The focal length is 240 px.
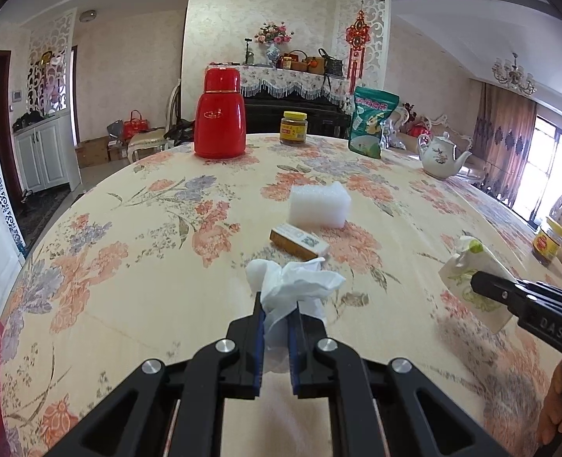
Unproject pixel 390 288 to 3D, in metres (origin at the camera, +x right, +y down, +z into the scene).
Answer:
(0.123, 0.065, 0.243)

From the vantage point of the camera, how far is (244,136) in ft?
1.954

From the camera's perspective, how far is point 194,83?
210.8 centimetres

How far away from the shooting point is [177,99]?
221.0cm

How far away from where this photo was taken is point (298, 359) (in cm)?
7.4

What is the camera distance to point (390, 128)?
2903 millimetres

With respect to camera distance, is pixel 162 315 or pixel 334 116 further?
pixel 334 116

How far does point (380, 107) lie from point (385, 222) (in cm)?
53.7

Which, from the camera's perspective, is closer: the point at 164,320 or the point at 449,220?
the point at 164,320

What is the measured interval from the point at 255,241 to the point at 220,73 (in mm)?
453

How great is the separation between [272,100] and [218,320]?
8.133ft

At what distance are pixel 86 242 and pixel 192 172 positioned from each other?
28.0 centimetres

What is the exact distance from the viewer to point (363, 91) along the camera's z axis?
717 mm

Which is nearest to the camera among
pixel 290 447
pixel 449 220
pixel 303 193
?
pixel 290 447

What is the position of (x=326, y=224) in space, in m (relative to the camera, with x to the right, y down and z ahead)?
(0.064, -0.006, 0.335)

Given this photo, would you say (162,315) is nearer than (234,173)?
Yes

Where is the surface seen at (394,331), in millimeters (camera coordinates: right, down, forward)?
(107, 95, 192)

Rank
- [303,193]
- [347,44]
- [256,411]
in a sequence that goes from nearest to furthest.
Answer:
[256,411], [303,193], [347,44]

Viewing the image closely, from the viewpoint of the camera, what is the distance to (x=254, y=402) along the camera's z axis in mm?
132

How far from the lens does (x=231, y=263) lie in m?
0.254

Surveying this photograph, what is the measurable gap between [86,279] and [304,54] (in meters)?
2.969

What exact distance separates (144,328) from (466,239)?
0.291 metres

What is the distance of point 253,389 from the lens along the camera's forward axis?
2.49 inches
